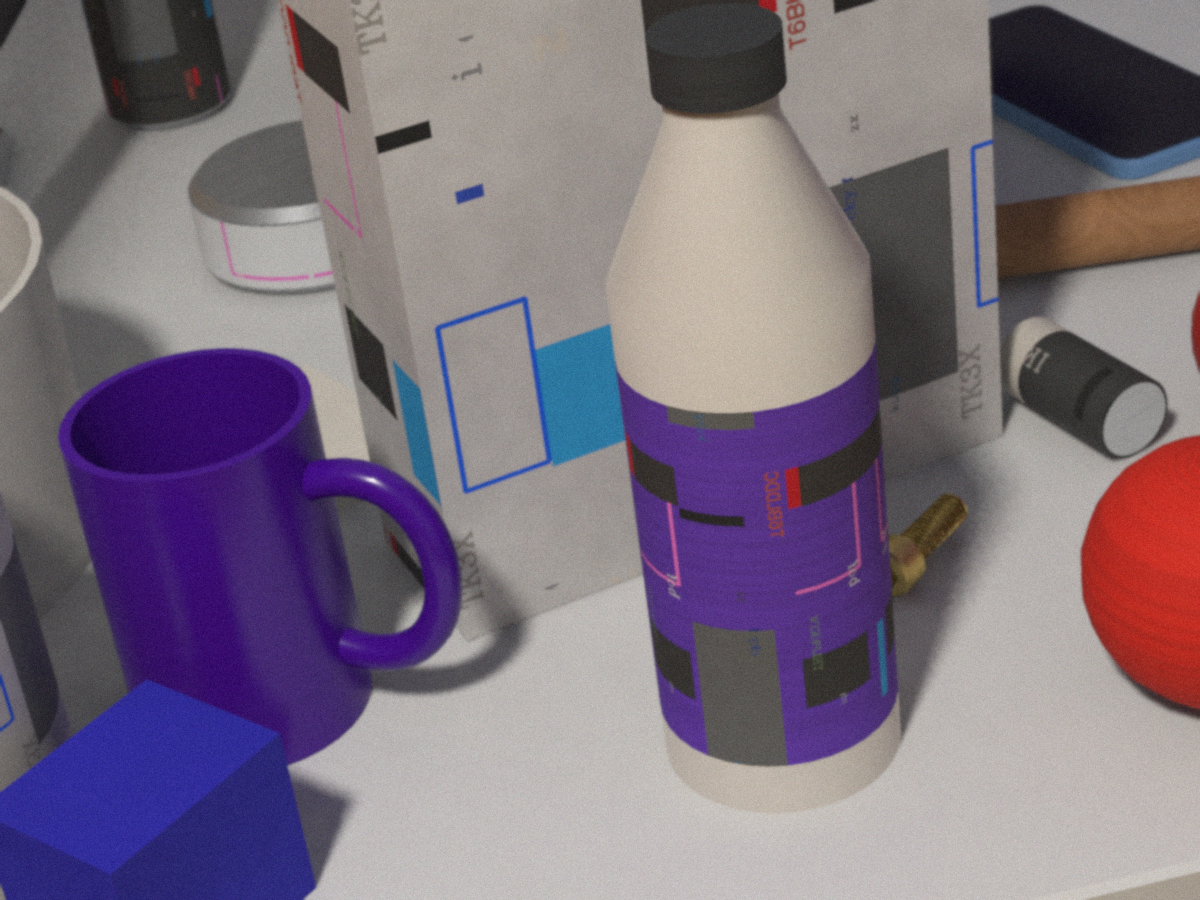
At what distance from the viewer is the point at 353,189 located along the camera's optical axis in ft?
2.052

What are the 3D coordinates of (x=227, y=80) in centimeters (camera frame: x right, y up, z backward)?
(-15.9, 15.7, -102.3)

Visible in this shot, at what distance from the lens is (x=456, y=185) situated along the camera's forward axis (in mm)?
609

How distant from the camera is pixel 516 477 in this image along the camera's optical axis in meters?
0.656

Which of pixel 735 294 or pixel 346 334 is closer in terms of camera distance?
pixel 735 294

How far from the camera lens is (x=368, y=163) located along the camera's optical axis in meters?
0.605

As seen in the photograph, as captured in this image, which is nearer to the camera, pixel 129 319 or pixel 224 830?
pixel 224 830

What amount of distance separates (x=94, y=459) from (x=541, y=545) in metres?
0.126

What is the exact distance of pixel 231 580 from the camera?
0.603 meters

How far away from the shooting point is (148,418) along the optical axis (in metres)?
0.643

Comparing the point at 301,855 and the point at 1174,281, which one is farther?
the point at 1174,281

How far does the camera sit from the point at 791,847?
23.06 inches

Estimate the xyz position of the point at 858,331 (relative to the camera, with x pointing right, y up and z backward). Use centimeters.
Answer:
(5.8, 2.7, -54.1)

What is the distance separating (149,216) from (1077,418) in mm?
401

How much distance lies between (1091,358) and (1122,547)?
0.138 metres

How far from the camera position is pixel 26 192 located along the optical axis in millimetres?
974

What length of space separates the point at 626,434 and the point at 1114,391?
19.7cm
